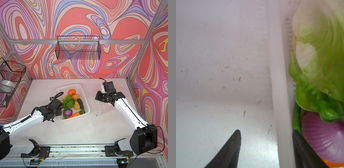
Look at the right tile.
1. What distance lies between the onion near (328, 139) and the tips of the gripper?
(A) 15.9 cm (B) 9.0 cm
(B) 9.0 cm
